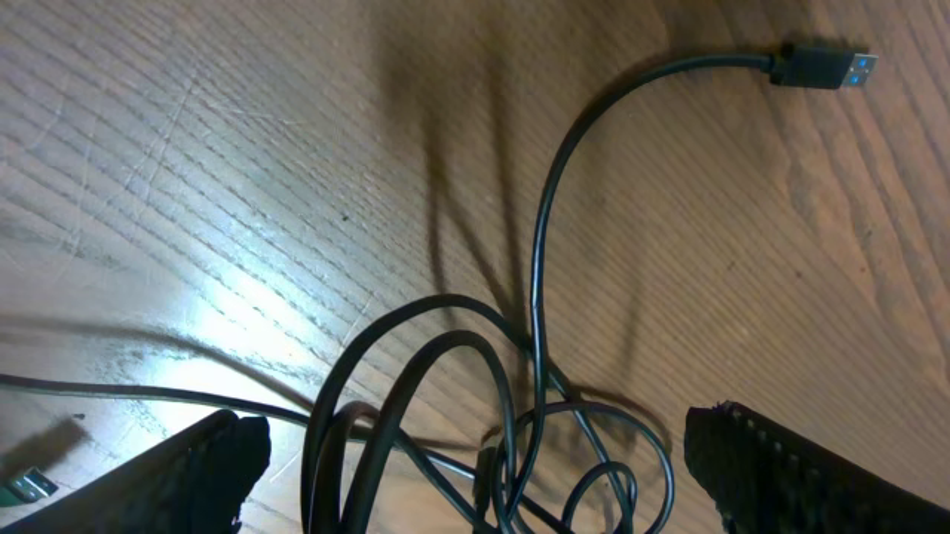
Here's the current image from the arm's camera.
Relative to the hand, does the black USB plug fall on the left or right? right
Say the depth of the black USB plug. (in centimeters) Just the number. 18.6
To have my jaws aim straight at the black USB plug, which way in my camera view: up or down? up
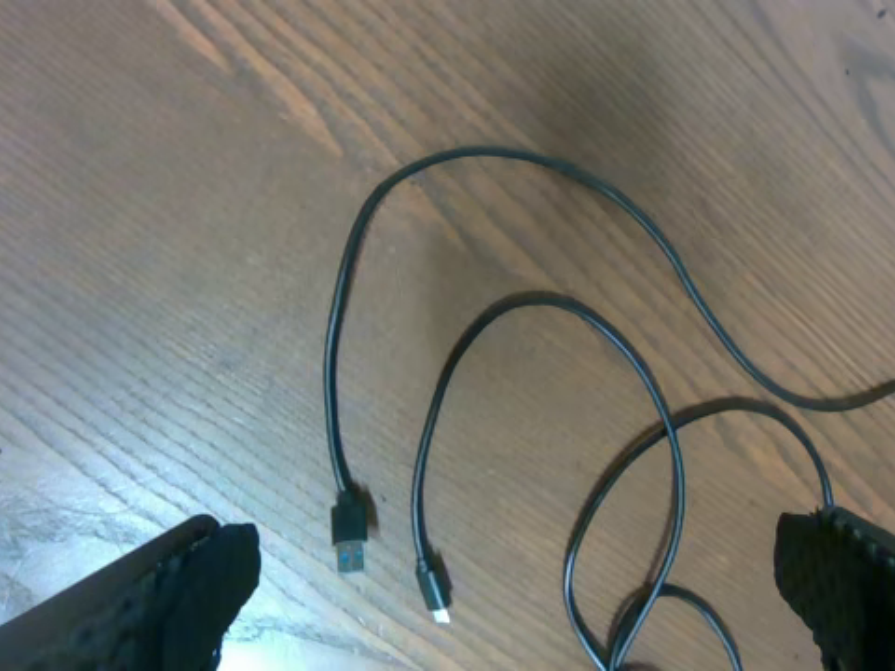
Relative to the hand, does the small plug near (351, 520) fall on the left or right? left
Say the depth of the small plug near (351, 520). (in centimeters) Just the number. 28.1
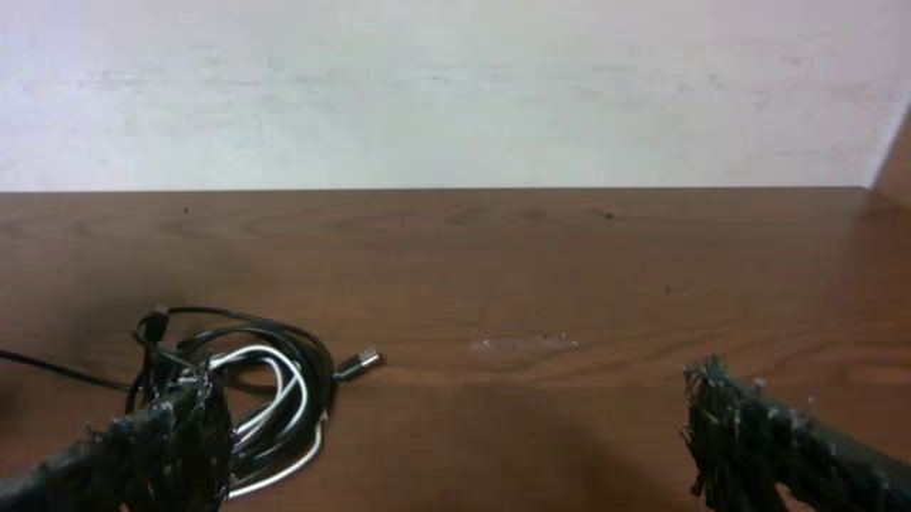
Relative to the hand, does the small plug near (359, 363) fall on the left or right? left
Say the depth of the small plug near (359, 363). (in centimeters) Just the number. 32.8
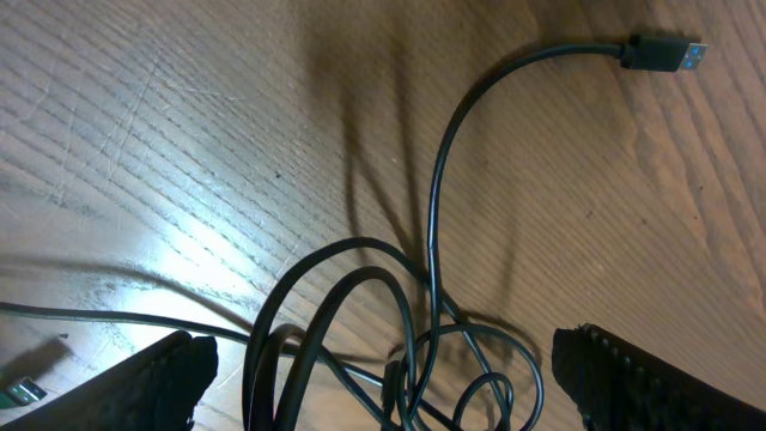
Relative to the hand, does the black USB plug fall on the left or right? right
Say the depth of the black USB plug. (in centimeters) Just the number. 18.6
